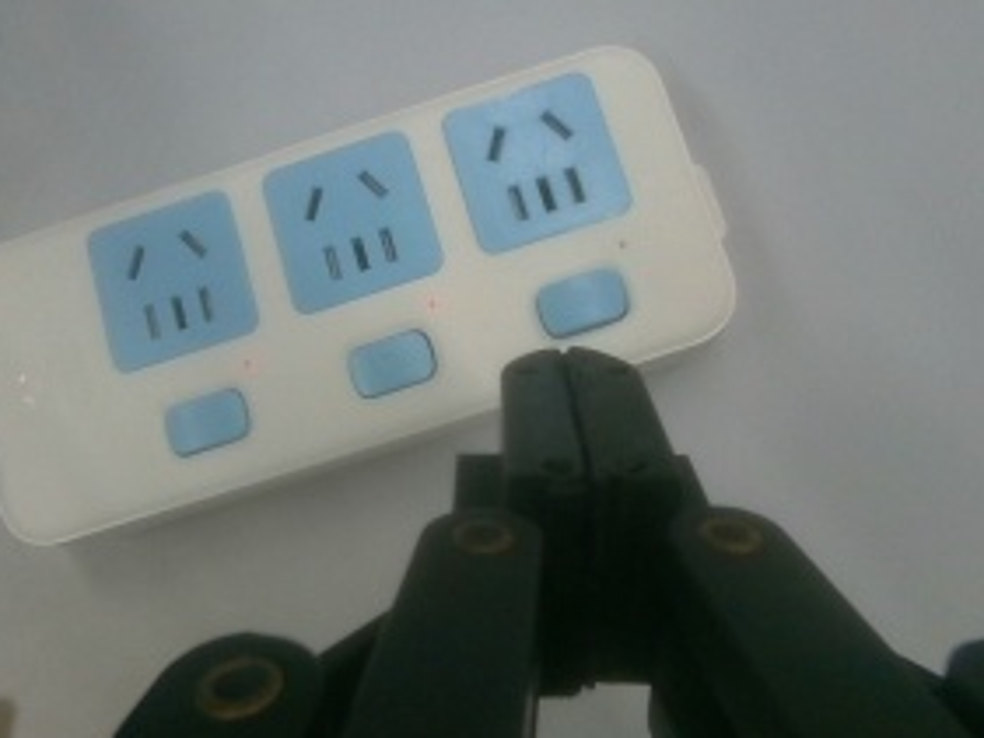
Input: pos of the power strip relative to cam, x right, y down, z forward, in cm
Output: (-3.1, -1.4, 16.3)
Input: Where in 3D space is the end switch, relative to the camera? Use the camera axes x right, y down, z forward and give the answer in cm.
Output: (1.8, -1.2, 15.9)
